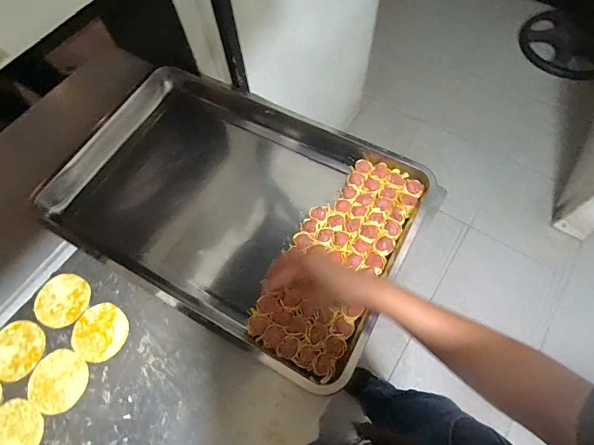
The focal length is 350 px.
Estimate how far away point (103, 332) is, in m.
0.536
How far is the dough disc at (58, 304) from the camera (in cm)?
55.9
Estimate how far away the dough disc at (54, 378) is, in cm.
51.2
